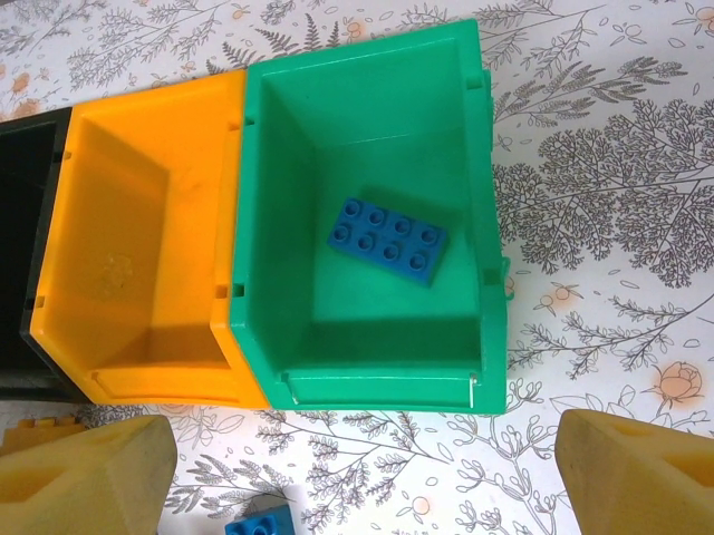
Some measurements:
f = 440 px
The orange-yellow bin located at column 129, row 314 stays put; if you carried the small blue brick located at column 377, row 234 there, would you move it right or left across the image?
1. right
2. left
2
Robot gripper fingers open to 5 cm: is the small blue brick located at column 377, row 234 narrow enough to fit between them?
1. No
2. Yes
2
